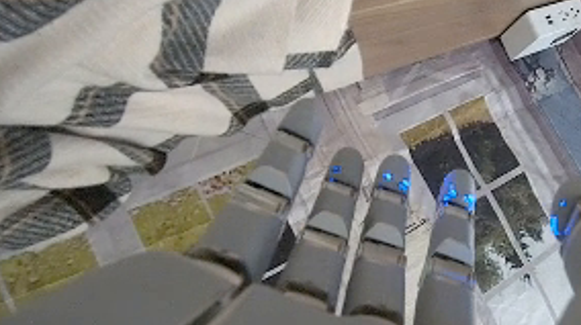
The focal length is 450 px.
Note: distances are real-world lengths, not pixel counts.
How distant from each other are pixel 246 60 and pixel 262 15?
0.035m

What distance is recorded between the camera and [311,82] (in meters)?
0.566

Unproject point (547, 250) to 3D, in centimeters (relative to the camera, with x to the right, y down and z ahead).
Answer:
(37.6, 11.8, 59.6)

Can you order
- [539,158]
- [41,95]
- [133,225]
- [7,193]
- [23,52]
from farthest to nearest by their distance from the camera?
[539,158], [133,225], [7,193], [41,95], [23,52]

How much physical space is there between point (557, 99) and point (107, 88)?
0.686 m

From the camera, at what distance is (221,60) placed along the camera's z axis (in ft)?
1.275

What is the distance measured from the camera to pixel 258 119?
24.06 inches

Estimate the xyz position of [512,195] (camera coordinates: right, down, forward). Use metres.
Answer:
(0.331, 0.043, 0.626)

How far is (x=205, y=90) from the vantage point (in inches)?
18.14

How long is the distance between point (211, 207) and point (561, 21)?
595mm

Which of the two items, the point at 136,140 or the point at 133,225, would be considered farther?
the point at 133,225

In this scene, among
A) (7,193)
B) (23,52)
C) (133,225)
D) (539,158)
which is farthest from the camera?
(539,158)

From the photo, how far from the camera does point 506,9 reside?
0.617m

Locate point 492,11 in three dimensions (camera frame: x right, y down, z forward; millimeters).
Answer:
(279, -197, 603)

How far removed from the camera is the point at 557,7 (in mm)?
676

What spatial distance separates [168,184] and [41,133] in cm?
18.4

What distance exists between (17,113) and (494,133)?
57.0 cm

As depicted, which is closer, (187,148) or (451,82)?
(187,148)

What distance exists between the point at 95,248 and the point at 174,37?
0.863 feet

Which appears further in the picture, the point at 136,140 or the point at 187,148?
the point at 187,148

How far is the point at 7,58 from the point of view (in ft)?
1.038

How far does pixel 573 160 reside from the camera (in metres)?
0.678

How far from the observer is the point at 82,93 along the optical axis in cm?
37.8
